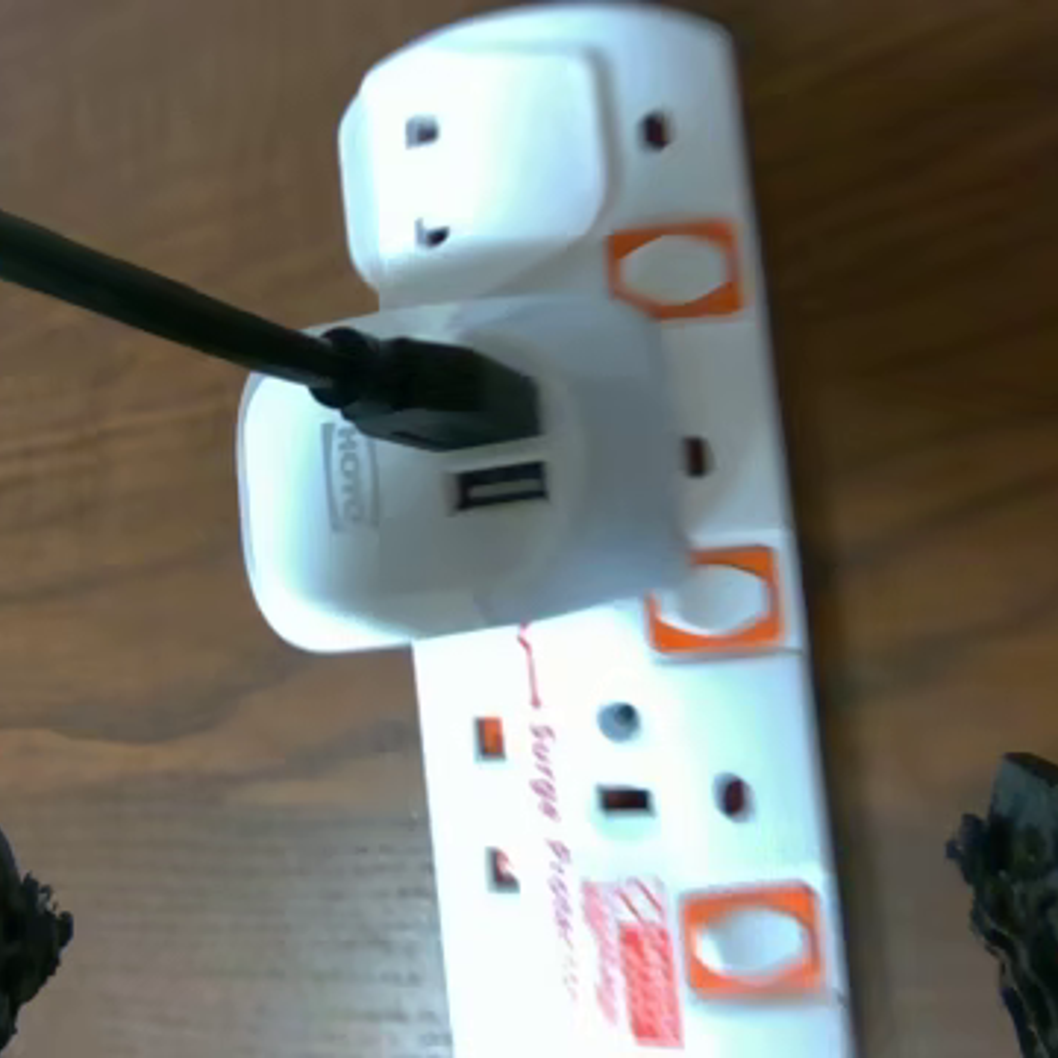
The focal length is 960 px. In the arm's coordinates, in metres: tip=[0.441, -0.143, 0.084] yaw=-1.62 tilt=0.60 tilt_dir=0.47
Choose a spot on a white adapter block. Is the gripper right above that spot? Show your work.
White adapter block: at (542, 127)
Where the gripper would land: (595, 769)
Gap right in the image ≈ -0.007 m
Gap up in the image ≈ 0.107 m
Image right, in the arm's axes = (cos(yaw), sin(yaw)) = (cos(-1.62), sin(-1.62)) = (-0.049, -0.999)
Image up, in the arm's axes = (-sin(yaw), cos(yaw)) = (0.999, -0.049)
Move = gap right · image right + gap up · image up = -0.007 · (-0.049, -0.999) + 0.107 · (0.999, -0.049) = (0.107, 0.002) m
Target = tip + move = (0.441, -0.143) + (0.107, 0.002) = (0.548, -0.141) m
Distance to move = √(0.107² + 0.002²) = 0.107 m
Lined up (within 0.02 m)? 0.107 ≥ 0.02, so no
